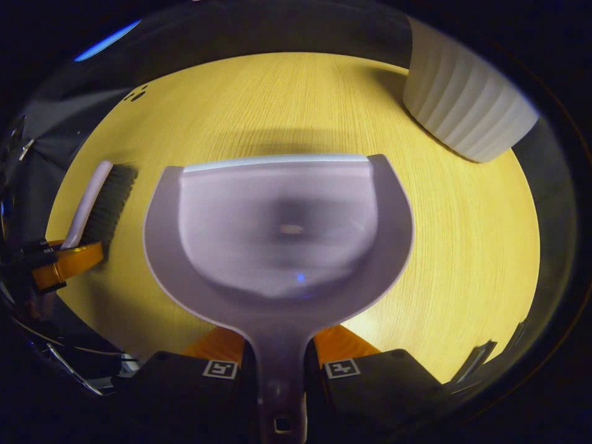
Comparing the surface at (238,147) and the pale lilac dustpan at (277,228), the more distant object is the surface at (238,147).
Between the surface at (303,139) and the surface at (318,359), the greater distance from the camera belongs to the surface at (303,139).
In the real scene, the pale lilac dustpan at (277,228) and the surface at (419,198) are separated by 17.4 cm, point to point.
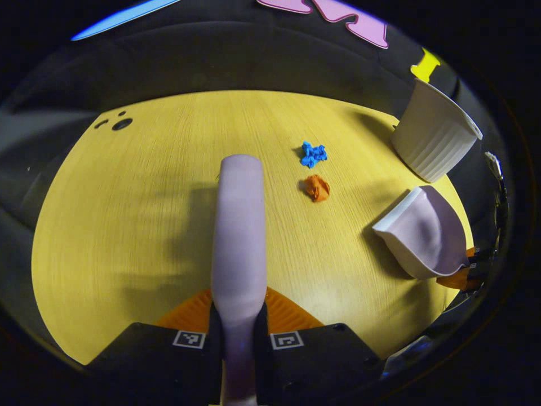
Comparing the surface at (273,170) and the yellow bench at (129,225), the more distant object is the surface at (273,170).
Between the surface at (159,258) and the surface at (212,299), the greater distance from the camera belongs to the surface at (159,258).
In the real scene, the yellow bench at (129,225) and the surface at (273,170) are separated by 22.3 cm, point to point.
